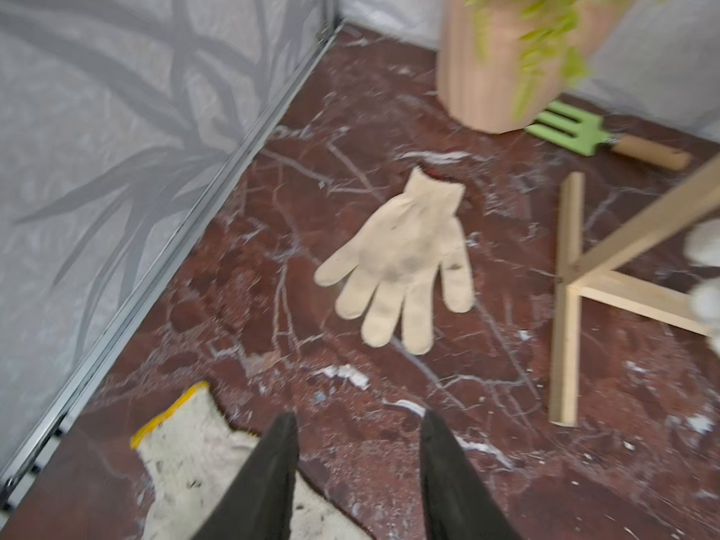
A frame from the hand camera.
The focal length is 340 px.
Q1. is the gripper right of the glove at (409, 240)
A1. no

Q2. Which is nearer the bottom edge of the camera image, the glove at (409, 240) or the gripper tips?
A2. the gripper tips

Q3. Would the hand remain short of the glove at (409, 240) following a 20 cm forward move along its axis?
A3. yes

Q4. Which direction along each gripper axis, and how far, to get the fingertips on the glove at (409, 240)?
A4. right: 6.1 cm / down: 8.4 cm / forward: 27.7 cm

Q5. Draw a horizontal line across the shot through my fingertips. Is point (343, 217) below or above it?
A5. above

